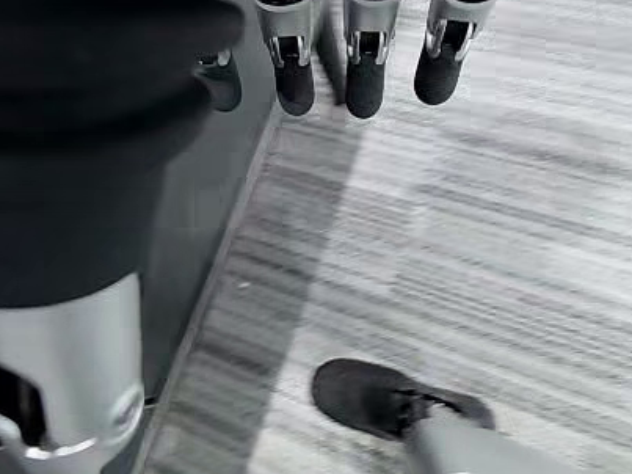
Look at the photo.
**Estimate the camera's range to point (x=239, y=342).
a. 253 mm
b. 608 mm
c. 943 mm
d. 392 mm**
b. 608 mm

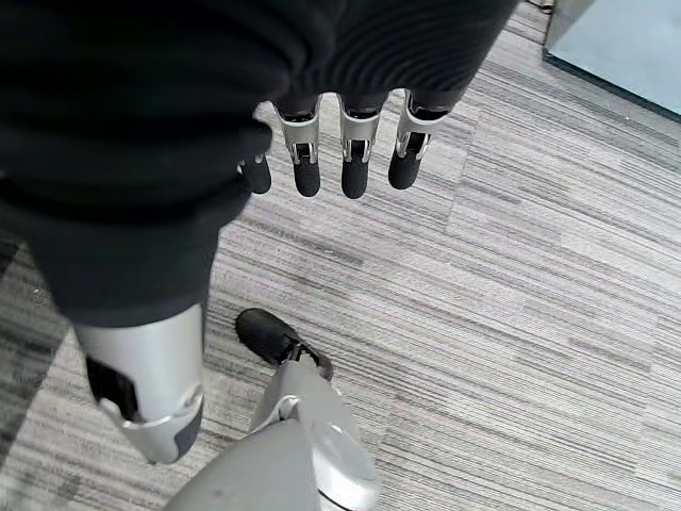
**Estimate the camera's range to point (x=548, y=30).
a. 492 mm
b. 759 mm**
b. 759 mm

